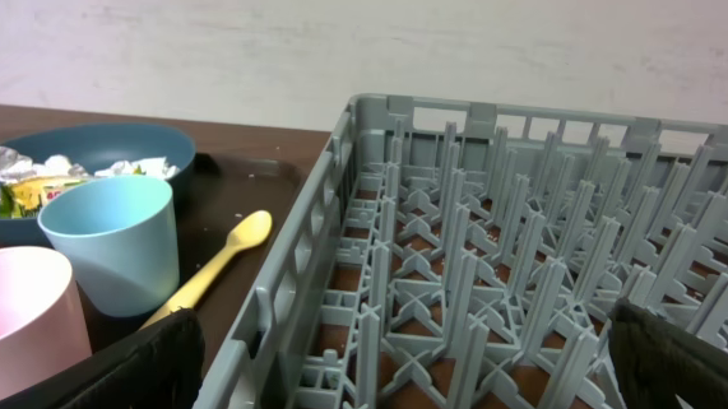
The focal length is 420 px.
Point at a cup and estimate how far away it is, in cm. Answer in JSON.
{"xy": [134, 233], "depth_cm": 26.1}
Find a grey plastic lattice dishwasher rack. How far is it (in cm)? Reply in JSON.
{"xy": [505, 227], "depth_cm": 36.4}
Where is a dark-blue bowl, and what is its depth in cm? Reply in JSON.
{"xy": [97, 144], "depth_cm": 46.6}
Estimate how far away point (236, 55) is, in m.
0.57
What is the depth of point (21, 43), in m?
0.58
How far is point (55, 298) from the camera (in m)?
0.20
